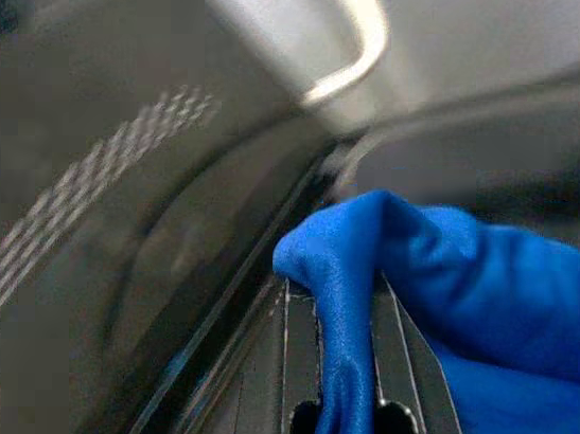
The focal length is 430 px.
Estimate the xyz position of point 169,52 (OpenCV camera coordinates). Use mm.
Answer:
(-89, -122, 317)

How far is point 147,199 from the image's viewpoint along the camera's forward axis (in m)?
0.306

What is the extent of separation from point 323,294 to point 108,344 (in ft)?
0.837

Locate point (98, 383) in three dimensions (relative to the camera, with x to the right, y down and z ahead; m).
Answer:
(-0.127, 0.111, 0.281)

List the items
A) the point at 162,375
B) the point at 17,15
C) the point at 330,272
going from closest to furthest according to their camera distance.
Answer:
1. the point at 330,272
2. the point at 17,15
3. the point at 162,375

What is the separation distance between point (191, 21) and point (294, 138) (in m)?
0.125

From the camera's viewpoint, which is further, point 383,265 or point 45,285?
point 45,285

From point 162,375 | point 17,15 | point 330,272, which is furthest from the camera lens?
point 162,375

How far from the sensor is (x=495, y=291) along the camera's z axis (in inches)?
4.00

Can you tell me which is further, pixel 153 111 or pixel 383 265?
pixel 153 111

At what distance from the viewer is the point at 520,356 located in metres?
0.102

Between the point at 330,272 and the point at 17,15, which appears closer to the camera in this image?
the point at 330,272

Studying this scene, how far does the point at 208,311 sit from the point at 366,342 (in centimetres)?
27.4

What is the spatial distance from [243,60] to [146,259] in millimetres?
179

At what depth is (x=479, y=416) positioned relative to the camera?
0.293ft

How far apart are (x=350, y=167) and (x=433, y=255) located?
28.9 cm

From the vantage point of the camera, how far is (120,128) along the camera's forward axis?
0.293 metres

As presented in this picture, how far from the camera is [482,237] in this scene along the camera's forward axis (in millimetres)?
108

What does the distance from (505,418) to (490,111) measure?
0.259 metres

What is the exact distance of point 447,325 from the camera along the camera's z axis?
0.100 metres

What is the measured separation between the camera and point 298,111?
1.271 feet

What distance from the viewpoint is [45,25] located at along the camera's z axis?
0.866 feet

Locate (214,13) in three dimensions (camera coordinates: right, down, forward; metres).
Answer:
(-0.060, -0.162, 0.340)
